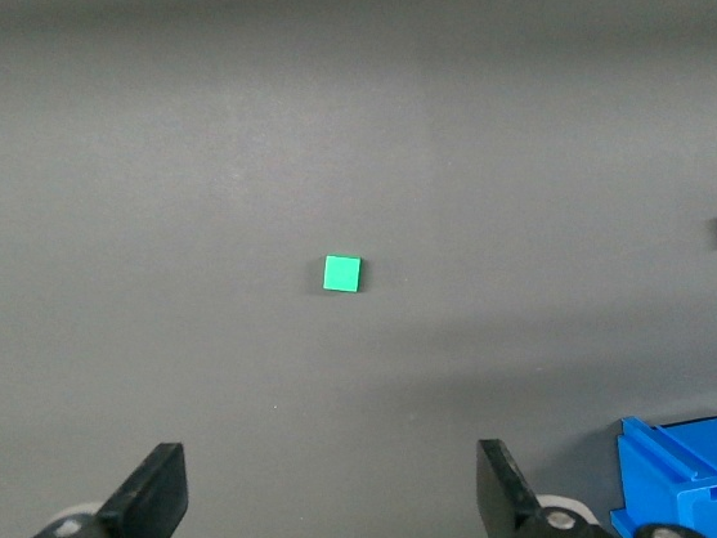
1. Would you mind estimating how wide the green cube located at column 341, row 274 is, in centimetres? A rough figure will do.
4 cm
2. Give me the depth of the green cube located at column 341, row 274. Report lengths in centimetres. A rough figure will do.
54 cm
